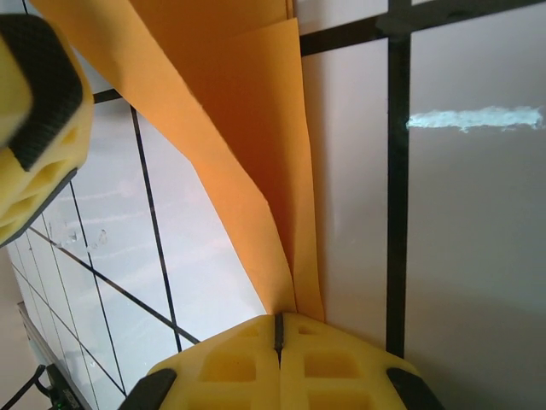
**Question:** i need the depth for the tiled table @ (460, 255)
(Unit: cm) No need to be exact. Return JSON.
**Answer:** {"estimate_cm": 6}

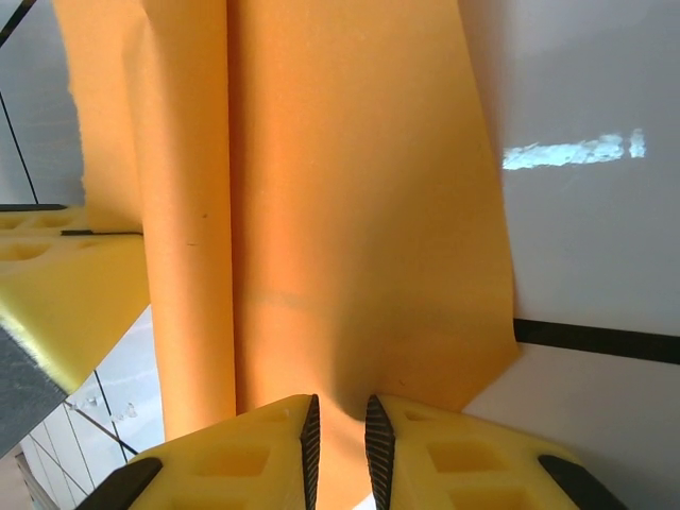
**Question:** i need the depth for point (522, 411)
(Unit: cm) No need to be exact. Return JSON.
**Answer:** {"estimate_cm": 7}

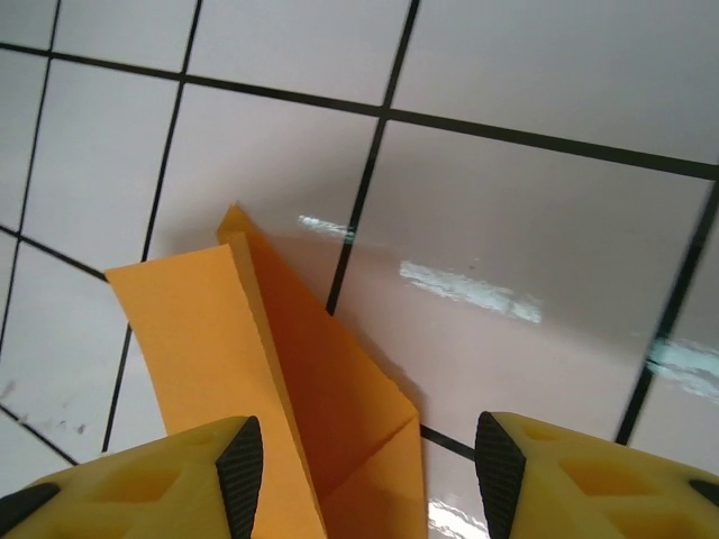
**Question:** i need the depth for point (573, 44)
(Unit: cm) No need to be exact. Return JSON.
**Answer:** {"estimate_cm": 13}

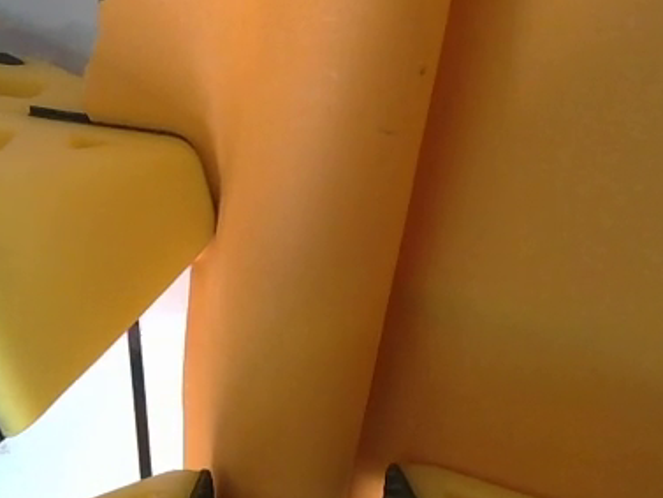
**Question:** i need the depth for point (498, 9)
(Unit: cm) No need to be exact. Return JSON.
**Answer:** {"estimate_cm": 7}

